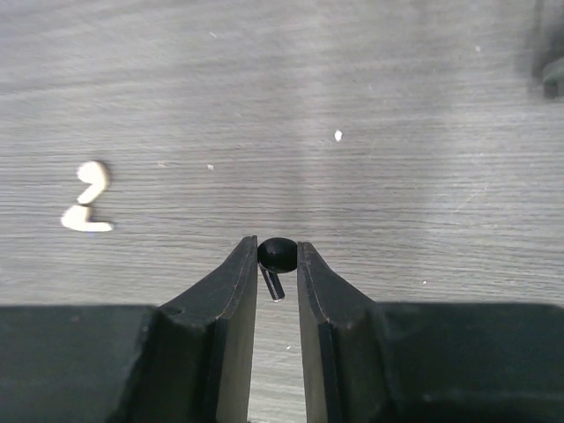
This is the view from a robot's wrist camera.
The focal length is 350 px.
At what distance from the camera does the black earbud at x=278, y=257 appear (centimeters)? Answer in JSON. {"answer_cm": 14.4}
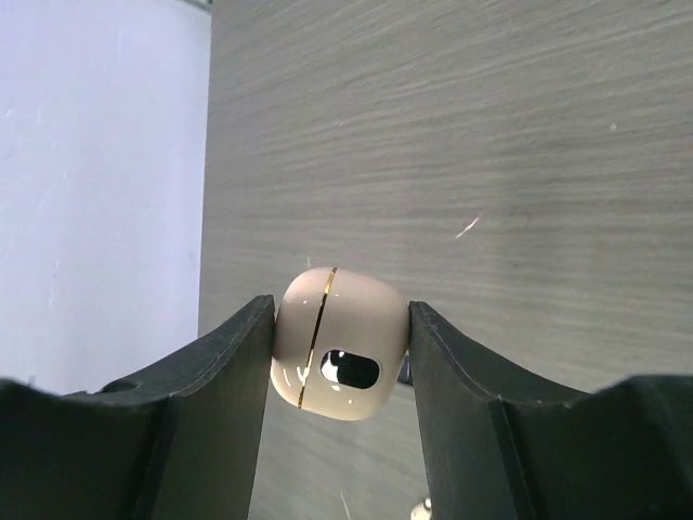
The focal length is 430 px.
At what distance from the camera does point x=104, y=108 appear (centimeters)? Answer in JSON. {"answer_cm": 57.4}
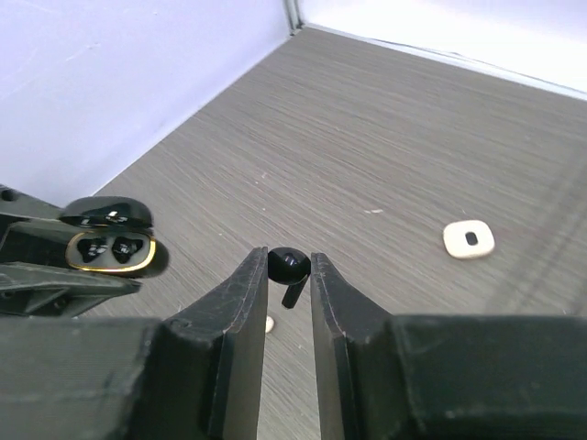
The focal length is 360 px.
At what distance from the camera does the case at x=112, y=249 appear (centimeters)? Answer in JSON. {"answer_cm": 19.4}
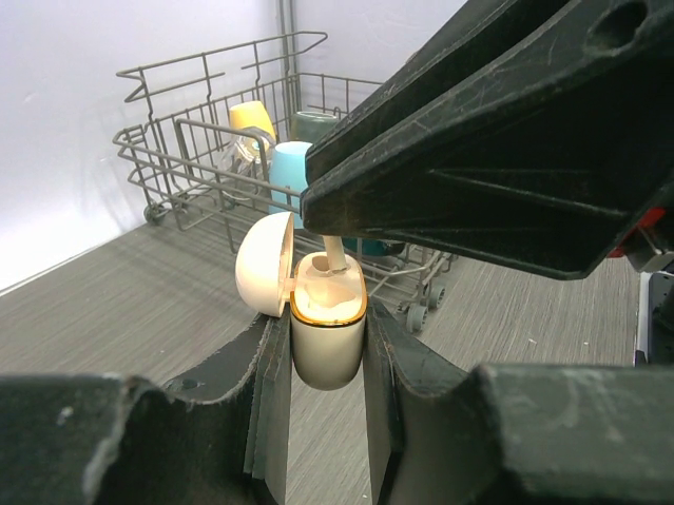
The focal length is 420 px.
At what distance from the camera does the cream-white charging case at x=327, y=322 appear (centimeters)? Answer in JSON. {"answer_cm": 11.2}
